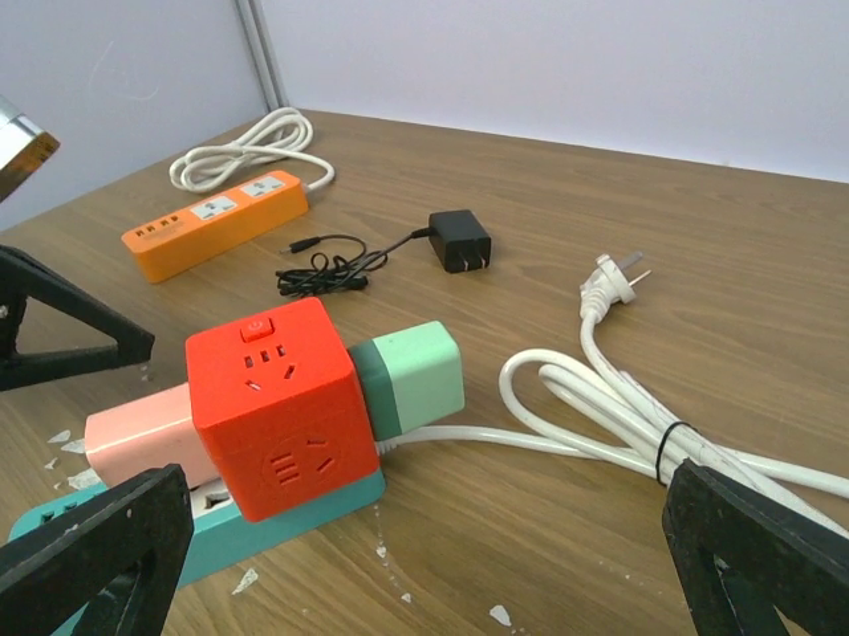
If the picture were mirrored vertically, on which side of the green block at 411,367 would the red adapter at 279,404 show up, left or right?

Left.

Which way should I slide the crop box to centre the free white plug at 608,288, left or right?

Right.

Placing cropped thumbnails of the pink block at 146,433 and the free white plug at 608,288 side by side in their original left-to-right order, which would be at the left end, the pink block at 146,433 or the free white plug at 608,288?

The pink block.

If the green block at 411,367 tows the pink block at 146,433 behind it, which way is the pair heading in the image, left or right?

Right.

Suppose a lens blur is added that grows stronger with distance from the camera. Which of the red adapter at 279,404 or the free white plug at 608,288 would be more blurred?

The free white plug.

